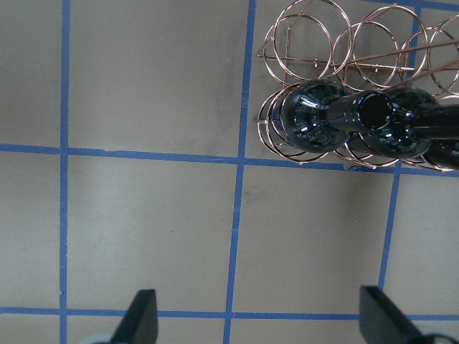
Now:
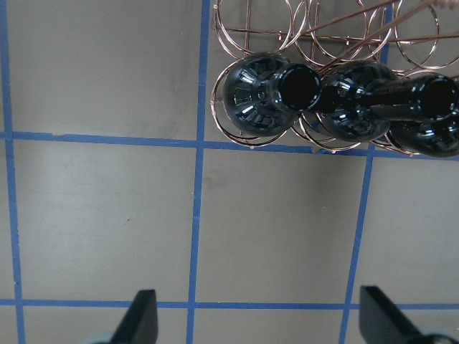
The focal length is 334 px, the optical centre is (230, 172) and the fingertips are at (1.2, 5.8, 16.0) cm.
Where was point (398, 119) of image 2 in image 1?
[446, 138]
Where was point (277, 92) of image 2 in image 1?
[356, 113]
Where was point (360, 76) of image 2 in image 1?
[404, 101]
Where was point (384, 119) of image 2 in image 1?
[429, 138]
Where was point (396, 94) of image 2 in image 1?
[452, 117]
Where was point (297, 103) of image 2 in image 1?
[376, 123]
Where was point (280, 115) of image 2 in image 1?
[337, 133]
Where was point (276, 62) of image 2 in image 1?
[330, 88]
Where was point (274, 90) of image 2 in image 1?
[353, 113]
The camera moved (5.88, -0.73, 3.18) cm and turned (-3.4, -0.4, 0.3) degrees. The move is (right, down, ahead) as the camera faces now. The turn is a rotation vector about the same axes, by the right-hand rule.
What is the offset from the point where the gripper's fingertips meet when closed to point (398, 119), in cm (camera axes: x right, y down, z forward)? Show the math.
In image 1: (446, 138)
Lens distortion: small
With the camera's turn undone = (446, 138) rotated by (3.4, 0.4, -0.3) degrees = (451, 116)
Shift in x = 451 - 398 = 53 px
Pixels from centre = 451 - 230 = 221 px
Depth = (focal length * move right - pixels from centre * move ahead) / shift = (334 * 5.88 - 221 * 3.18) / 53 = (1963.92 - 702.78) / 53 = 1261.14 / 53 = 23.8 cm
Right of the camera = (x - centre x) * depth / focal length = (398 - 230) * 23.8 / 334 = 12.0 cm
Down from the camera = (y - centre y) * depth / focal length = (119 - 172) * 23.8 / 334 = -3.8 cm
Offset = (right, down, depth) - fingertips = (12.0, -3.8, 23.8) - (1.2, 5.8, 16.0) = (10.8, -9.6, 7.8) cm
If I closed now, would that point be between the fingertips? no
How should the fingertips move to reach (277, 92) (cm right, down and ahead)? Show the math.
In image 1: (356, 113)
Lens distortion: small
With the camera's turn undone = (356, 113) rotated by (3.4, 0.4, -0.3) degrees = (360, 91)
Shift in x = 360 - 277 = 83 px
Pixels from centre = 360 - 230 = 130 px
Depth = (focal length * move right - pixels from centre * move ahead) / shift = (334 * 5.88 - 130 * 3.18) / 83 = (1963.92 - 413.4) / 83 = 1550.52 / 83 = 18.7 cm
Right of the camera = (x - centre x) * depth / focal length = (277 - 230) * 18.7 / 334 = 2.6 cm
Down from the camera = (y - centre y) * depth / focal length = (92 - 172) * 18.7 / 334 = -4.5 cm
Offset = (right, down, depth) - fingertips = (2.6, -4.5, 18.7) - (1.2, 5.8, 16.0) = (1.4, -10.3, 2.7) cm
If I closed now, would that point be between the fingertips? no
